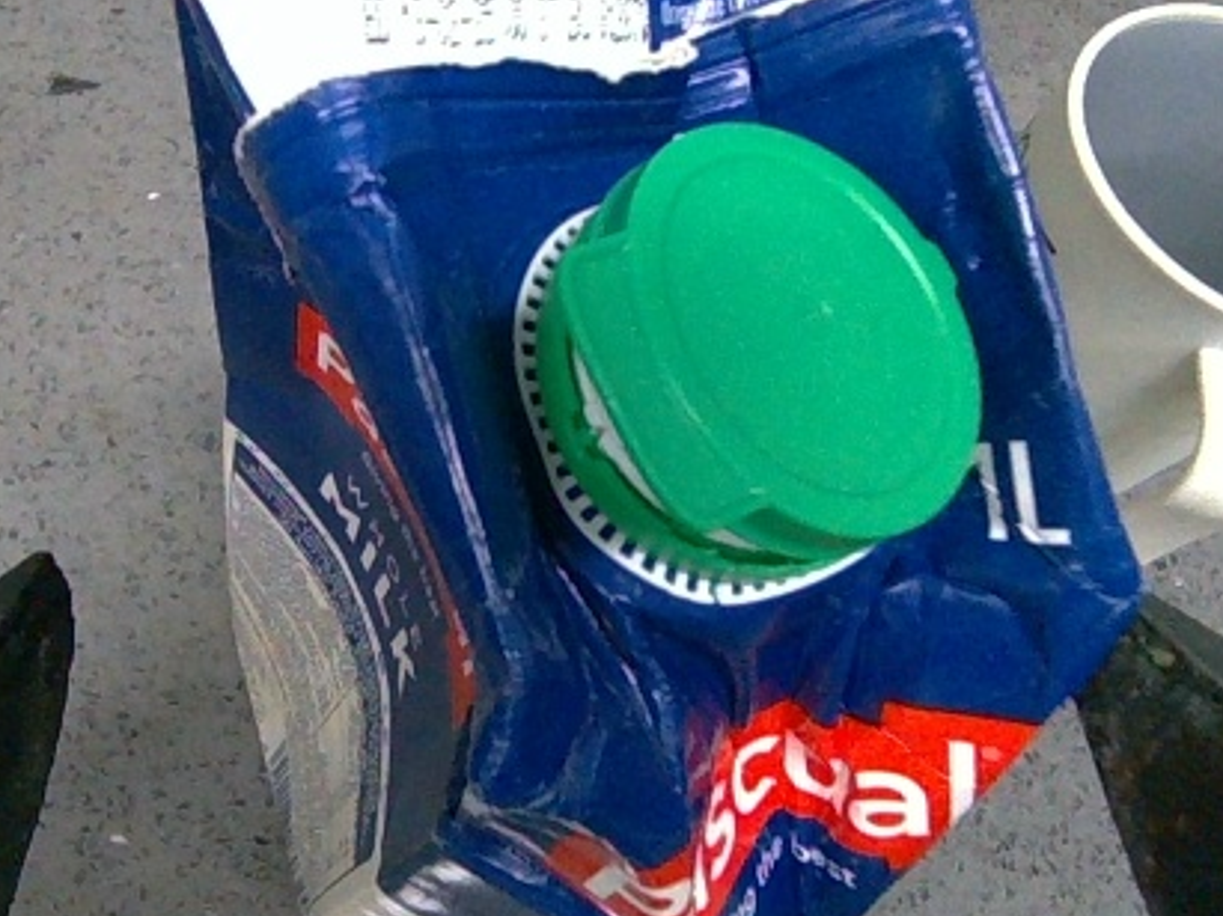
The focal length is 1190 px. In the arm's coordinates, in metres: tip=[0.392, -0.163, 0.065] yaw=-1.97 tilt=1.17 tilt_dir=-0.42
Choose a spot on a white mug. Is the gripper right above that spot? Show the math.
White mug: at (1212, 168)
Where the gripper would land: (566, 601)
Gap right in the picture ≈ 0.171 m
Gap up in the picture ≈ 0.158 m
Picture right, in the arm's axes = (cos(yaw), sin(yaw)) = (cos(-1.97), sin(-1.97)) = (-0.389, -0.921)
Picture up, in the arm's axes = (-sin(yaw), cos(yaw)) = (0.921, -0.389)
Move = gap right × picture right + gap up × picture up = 0.171 × (-0.389, -0.921) + 0.158 × (0.921, -0.389) = (0.079, -0.219) m
Goal = tip + move = (0.392, -0.163) + (0.079, -0.219) = (0.471, -0.382) m
Length of the move = √(0.079² + (-0.219)²) = 0.233 m
Lined up (within 0.02 m)? 0.233 ≥ 0.02, so no
